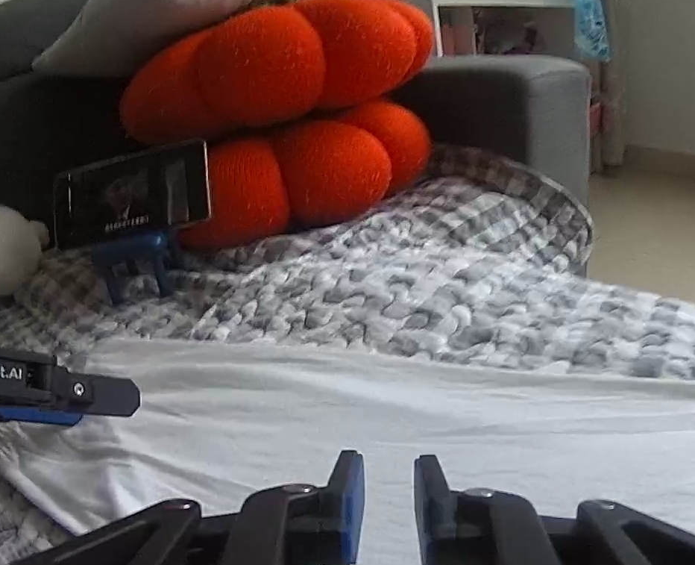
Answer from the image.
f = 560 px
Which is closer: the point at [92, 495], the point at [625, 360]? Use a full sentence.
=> In the comparison between the point at [92, 495] and the point at [625, 360], the closer to the camera is the point at [92, 495].
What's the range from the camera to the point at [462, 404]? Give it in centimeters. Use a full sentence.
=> From the lens, the point at [462, 404] is about 25.7 centimetres away.
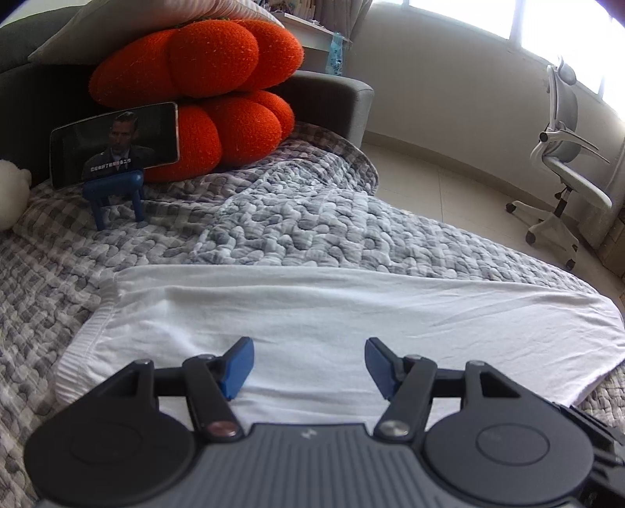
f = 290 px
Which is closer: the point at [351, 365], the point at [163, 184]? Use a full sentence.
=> In the comparison between the point at [351, 365] and the point at [163, 184], the closer to the camera is the point at [351, 365].
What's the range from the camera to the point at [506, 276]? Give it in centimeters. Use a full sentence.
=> From the lens, the point at [506, 276] is about 28.0 centimetres away.
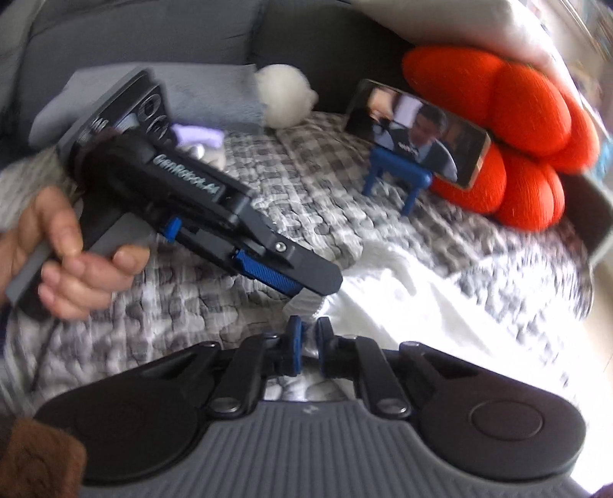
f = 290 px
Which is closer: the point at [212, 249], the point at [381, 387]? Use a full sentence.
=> In the comparison between the point at [212, 249] and the point at [381, 387], the closer to the camera is the point at [381, 387].
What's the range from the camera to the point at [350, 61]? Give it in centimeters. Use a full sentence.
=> From the lens, the point at [350, 61] is about 46.9 centimetres away.
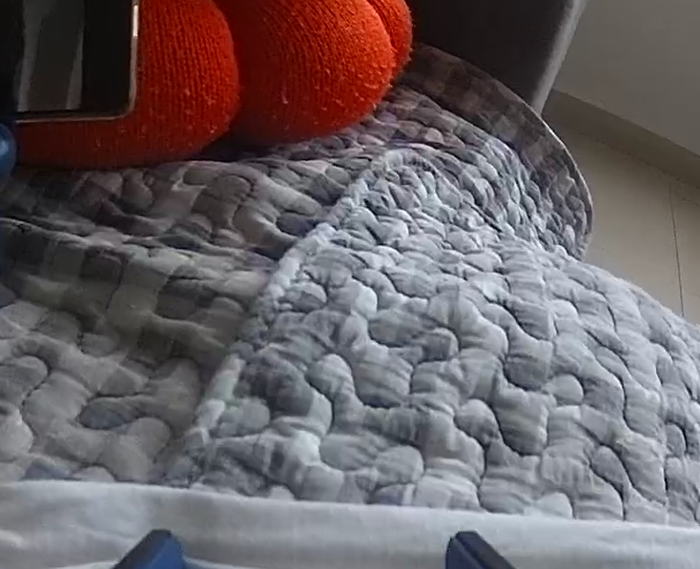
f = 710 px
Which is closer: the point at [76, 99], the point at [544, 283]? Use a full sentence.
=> In the comparison between the point at [76, 99] and the point at [544, 283], the closer to the camera is the point at [76, 99].
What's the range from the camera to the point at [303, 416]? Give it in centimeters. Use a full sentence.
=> From the lens, the point at [303, 416] is about 19.7 centimetres away.
